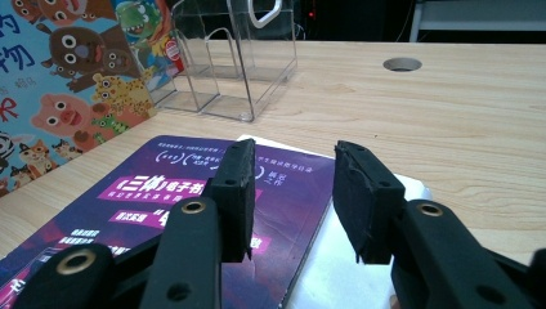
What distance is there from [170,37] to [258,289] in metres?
0.443

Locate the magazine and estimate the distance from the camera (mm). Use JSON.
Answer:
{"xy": [161, 193], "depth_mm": 193}

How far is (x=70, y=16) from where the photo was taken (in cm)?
28.4

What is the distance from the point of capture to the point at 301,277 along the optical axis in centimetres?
13.8

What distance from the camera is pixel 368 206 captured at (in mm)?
78

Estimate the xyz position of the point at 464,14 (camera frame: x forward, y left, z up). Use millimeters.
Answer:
(1457, -1007, 732)

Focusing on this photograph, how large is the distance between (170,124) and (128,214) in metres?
0.187

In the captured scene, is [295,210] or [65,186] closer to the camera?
[295,210]

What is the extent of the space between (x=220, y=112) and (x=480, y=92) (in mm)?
301

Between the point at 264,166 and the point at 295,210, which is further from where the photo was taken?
the point at 264,166

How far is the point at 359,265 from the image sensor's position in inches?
5.46

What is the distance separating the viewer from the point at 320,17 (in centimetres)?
190.3

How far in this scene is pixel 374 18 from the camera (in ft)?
4.864

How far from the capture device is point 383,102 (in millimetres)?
322

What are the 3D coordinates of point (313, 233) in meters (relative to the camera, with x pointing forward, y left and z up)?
(0.149, -0.022, -0.042)

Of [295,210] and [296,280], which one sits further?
[295,210]

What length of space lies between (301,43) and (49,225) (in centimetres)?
45.9

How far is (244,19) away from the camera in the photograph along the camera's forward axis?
10.99 inches
